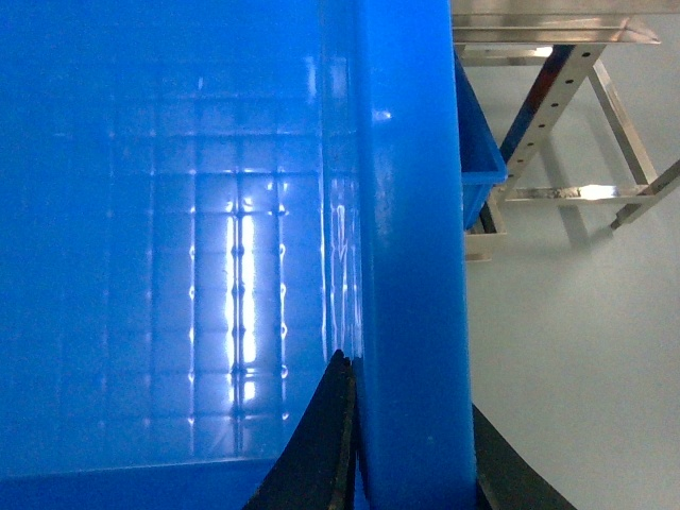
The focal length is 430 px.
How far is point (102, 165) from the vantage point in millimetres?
227

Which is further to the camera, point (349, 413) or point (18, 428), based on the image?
point (18, 428)

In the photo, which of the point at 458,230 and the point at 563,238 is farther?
the point at 563,238

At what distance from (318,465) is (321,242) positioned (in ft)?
0.554

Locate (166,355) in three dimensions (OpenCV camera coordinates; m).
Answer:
(-0.090, 0.045, 0.213)

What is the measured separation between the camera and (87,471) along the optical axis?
0.201 metres

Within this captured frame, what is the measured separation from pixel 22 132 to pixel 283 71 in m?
0.142

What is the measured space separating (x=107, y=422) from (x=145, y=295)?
0.063 metres

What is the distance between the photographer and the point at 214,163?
0.230 metres

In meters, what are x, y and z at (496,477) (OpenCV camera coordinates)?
(0.021, 0.031, 0.061)

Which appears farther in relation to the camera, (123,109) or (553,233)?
(553,233)

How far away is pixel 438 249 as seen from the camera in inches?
2.58

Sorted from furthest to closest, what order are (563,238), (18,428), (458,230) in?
(563,238), (18,428), (458,230)

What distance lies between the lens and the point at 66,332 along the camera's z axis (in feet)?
0.696

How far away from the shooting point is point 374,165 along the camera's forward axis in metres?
0.068

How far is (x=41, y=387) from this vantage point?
8.15 inches

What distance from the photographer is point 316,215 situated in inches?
8.90

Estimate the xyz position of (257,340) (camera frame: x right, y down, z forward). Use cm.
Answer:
(-4.5, 3.8, 21.6)

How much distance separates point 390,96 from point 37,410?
22.8 centimetres

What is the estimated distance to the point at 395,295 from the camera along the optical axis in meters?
0.066

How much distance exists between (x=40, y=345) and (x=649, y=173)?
4.250 feet

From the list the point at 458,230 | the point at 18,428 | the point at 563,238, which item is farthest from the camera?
the point at 563,238
